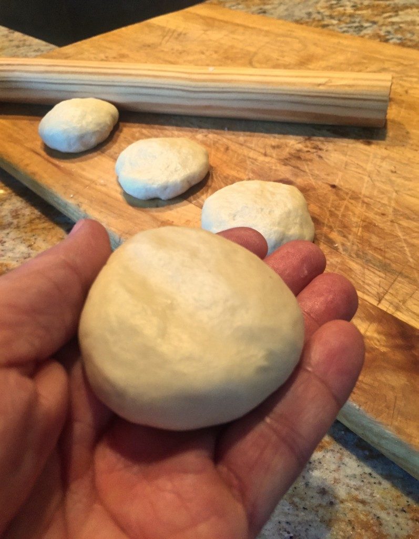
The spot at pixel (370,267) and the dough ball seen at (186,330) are 0.121 meters apart.
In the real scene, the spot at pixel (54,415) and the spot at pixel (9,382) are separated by 0.020 meters, point to point.
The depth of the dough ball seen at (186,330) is 0.211 meters.
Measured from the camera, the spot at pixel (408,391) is 0.250 meters away.
